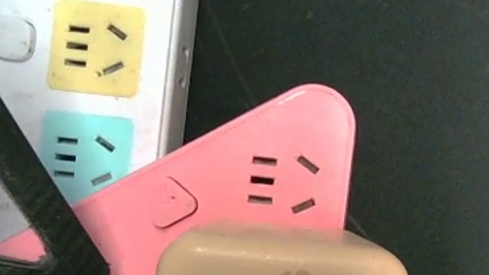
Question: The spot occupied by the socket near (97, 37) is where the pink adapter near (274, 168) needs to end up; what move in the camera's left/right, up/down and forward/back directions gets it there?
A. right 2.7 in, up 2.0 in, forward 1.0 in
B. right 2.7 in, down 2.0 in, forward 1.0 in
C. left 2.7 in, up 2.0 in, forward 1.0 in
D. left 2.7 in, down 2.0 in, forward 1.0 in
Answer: C. left 2.7 in, up 2.0 in, forward 1.0 in

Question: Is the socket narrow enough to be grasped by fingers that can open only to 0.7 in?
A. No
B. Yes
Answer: A. No

